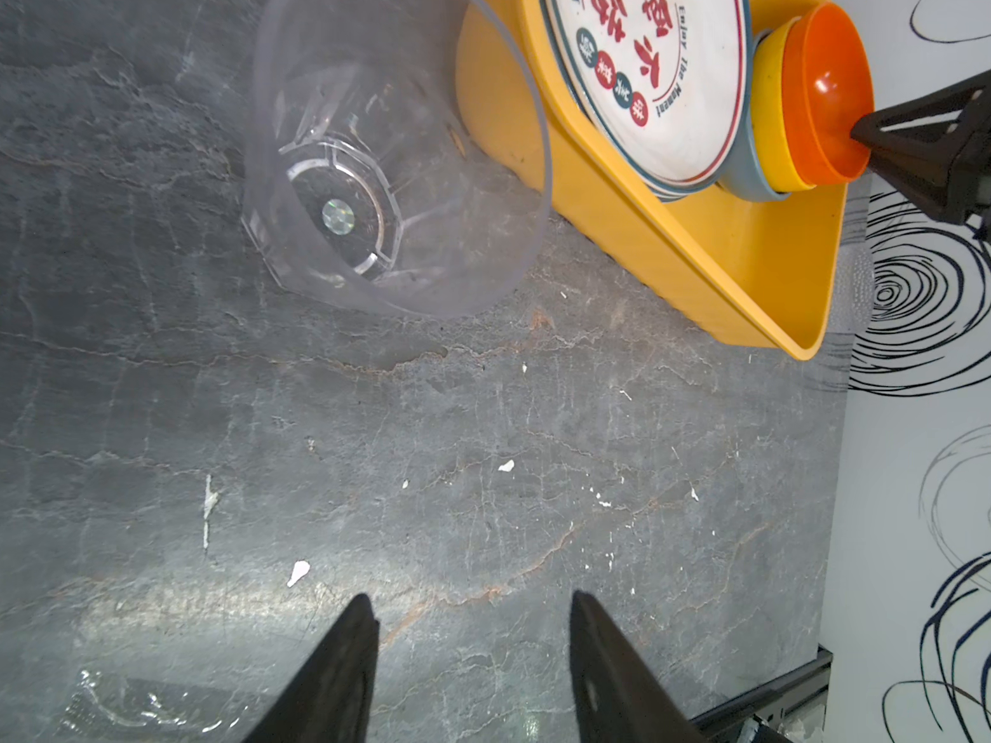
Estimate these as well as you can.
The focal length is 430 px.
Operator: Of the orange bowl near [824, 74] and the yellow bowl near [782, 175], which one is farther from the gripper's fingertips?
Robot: The orange bowl.
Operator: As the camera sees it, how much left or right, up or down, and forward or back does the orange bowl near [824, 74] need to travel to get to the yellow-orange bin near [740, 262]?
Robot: 0.020 m to the left, 0.116 m down, 0.070 m forward.
